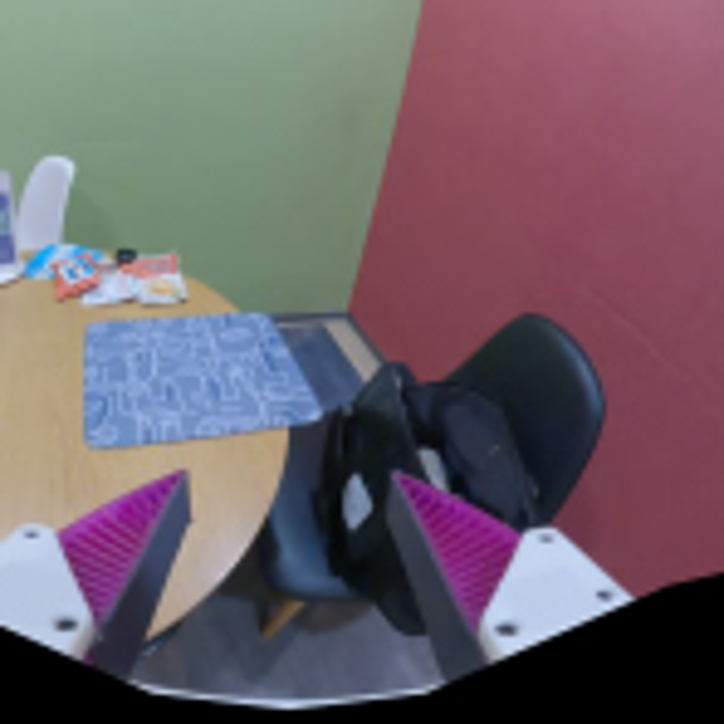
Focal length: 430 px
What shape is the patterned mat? A rectangle with rounded corners.
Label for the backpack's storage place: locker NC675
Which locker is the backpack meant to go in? Locker NC675
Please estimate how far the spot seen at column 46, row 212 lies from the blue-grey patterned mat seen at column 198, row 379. Roughly 838mm.
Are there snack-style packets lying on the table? Yes, there are.
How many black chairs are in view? There is one black chair.
